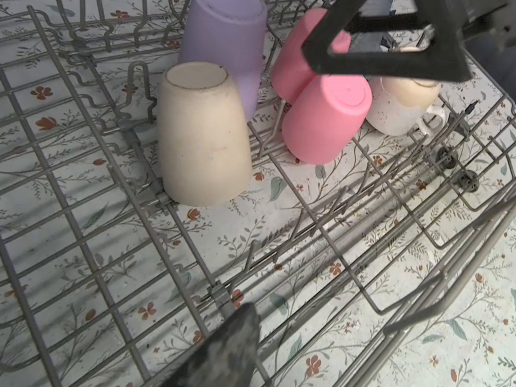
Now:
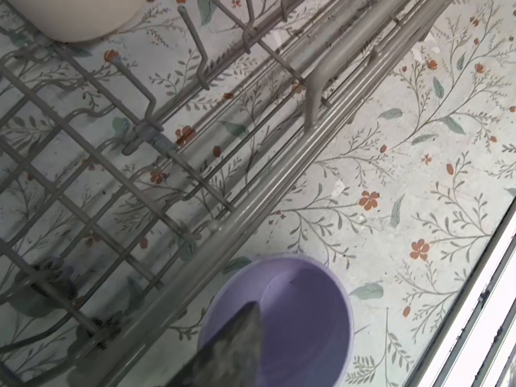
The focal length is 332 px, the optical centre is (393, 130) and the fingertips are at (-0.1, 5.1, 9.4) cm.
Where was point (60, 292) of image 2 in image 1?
out of view
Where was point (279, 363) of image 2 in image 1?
out of view
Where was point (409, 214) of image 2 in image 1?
out of view
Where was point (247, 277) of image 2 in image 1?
out of view
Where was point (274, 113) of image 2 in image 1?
[311, 290]
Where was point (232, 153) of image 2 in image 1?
[270, 324]
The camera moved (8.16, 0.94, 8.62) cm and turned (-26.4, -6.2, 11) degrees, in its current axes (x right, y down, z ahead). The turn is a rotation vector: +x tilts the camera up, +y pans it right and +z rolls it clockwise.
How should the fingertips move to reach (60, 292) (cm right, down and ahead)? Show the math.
In image 1: out of view, so can't triangulate
Depth ≈ 21.7 cm
Right of the camera ≈ -21.9 cm
Down from the camera ≈ 9.9 cm
Offset = (right, down, depth) - fingertips = (-21.9, 9.9, 21.7) - (-0.1, 5.1, 9.4) = (-21.8, 4.8, 12.3) cm
Would closing now pinch that exact spot? no
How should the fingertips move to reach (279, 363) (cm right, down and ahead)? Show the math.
In image 1: out of view, so can't triangulate
Depth ≈ 23.4 cm
Right of the camera ≈ -8.1 cm
Down from the camera ≈ 15.4 cm
Offset = (right, down, depth) - fingertips = (-8.1, 15.4, 23.4) - (-0.1, 5.1, 9.4) = (-8.0, 10.3, 14.0) cm
Would closing now pinch that exact spot? no
